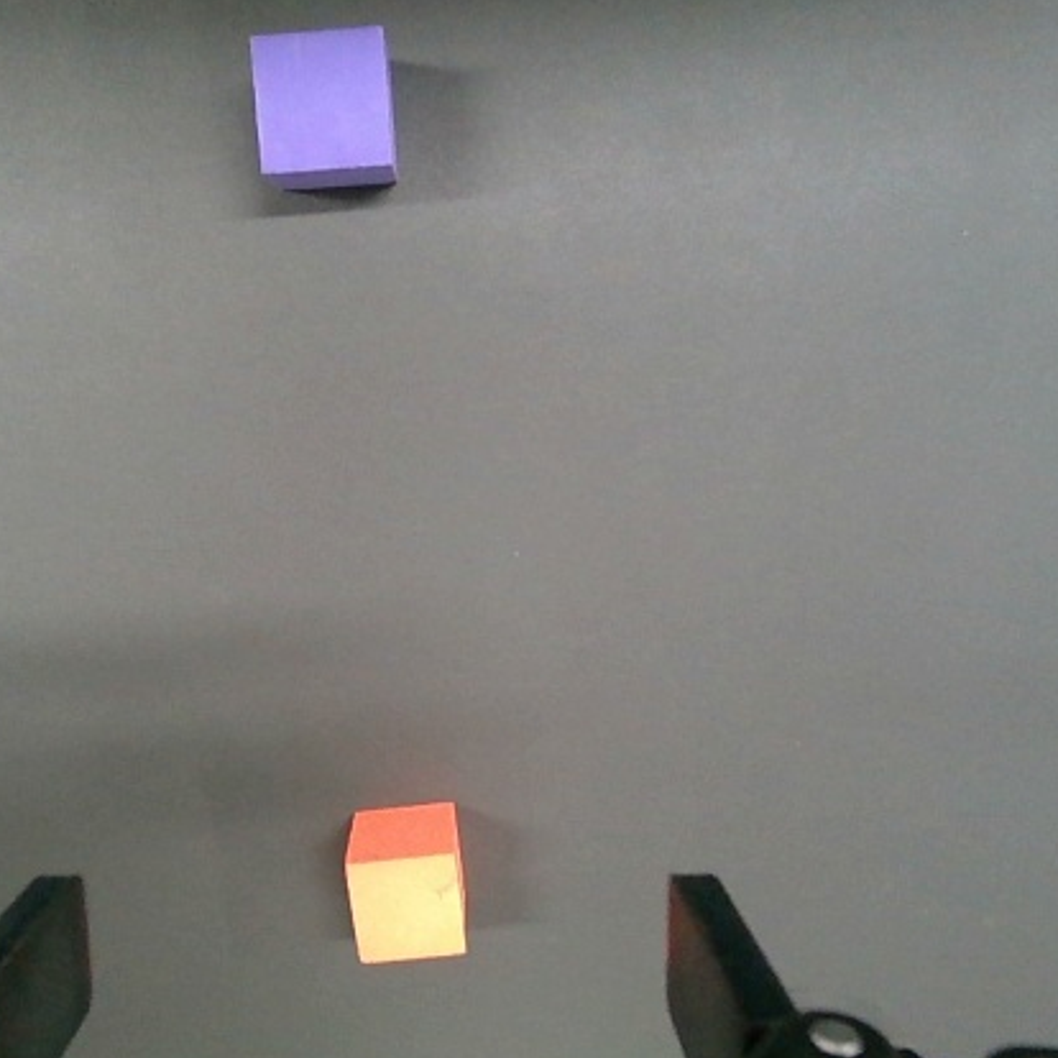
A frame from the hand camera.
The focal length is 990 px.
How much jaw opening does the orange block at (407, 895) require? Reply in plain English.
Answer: Side to side, the width of the orange block at (407, 895) is about 6.2 cm.
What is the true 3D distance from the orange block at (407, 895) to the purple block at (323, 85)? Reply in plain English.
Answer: Straight-line distance, the orange block at (407, 895) to the purple block at (323, 85): 40.7 cm.
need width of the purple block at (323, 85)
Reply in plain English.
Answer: The purple block at (323, 85) is roughly 6.1 cm across.
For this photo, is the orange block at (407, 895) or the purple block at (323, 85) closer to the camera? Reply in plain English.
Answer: Looking at the orange block at (407, 895) and the purple block at (323, 85), the camera sits closer to the purple block.
